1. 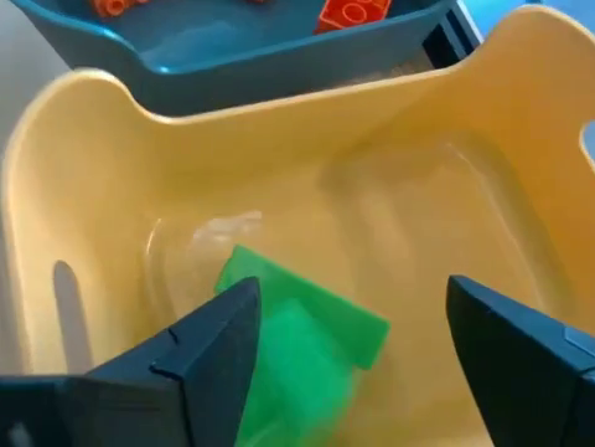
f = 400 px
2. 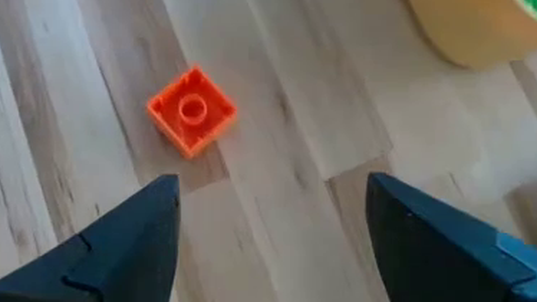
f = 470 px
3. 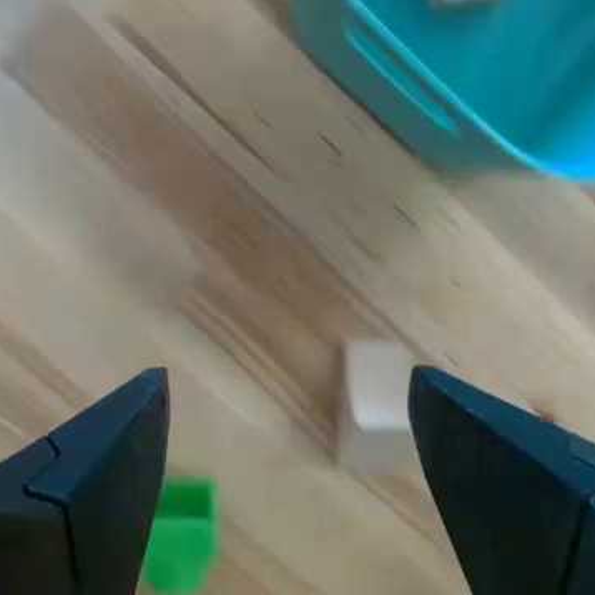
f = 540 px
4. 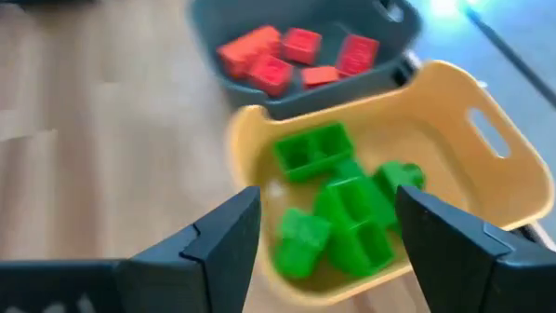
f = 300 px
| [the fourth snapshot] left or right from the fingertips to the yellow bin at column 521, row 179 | right |
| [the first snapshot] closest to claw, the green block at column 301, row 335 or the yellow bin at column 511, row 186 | green block |
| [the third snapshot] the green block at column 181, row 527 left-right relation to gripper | left |
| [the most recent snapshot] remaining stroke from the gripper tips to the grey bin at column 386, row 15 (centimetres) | 25.7 |
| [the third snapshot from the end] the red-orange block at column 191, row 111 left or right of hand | left |
